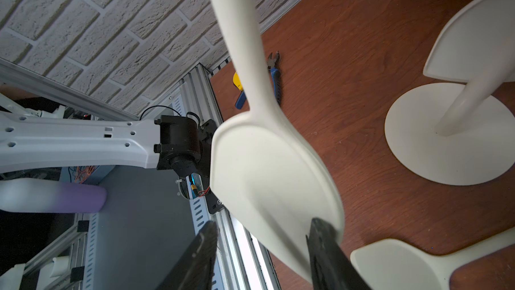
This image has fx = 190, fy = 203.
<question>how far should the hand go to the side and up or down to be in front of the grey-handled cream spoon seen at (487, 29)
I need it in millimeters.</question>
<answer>172 mm right / 82 mm up</answer>
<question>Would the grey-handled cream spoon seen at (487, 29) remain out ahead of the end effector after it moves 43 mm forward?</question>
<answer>yes</answer>
